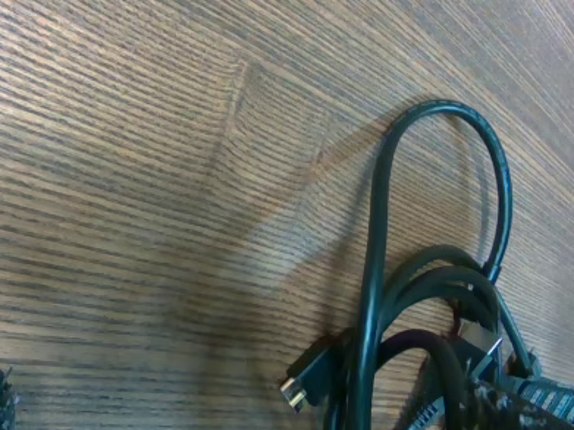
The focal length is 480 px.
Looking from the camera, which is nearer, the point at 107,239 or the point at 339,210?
the point at 107,239

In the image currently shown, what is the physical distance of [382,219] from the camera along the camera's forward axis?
0.172 m

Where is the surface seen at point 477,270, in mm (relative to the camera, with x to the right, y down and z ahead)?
(87, 26, 225)

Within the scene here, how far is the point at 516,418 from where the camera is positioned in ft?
0.270

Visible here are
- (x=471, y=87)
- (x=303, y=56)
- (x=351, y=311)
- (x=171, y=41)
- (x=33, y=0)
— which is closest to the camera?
(x=33, y=0)

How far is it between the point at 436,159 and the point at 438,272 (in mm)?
47

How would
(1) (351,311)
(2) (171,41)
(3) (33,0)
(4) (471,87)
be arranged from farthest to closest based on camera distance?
(4) (471,87)
(1) (351,311)
(2) (171,41)
(3) (33,0)

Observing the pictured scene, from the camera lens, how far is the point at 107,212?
0.384ft

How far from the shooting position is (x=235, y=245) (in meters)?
0.143

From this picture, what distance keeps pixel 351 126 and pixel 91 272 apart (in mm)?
102

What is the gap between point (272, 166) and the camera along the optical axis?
0.150 m

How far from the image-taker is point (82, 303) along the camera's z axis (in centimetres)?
11.4

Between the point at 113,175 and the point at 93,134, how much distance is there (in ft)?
0.036

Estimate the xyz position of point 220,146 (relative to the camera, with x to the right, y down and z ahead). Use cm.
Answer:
(-1.9, -2.0, 13.8)

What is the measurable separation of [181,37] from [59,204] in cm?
5.5

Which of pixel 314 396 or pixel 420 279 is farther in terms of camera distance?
pixel 420 279

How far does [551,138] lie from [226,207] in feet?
0.701

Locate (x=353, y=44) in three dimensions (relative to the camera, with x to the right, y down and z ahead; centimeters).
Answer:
(2.2, -5.9, 16.9)

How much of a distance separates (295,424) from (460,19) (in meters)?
0.176

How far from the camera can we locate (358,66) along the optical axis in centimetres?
17.2

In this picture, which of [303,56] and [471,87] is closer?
[303,56]

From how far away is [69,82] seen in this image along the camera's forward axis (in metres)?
0.109

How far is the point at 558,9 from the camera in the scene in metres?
0.266
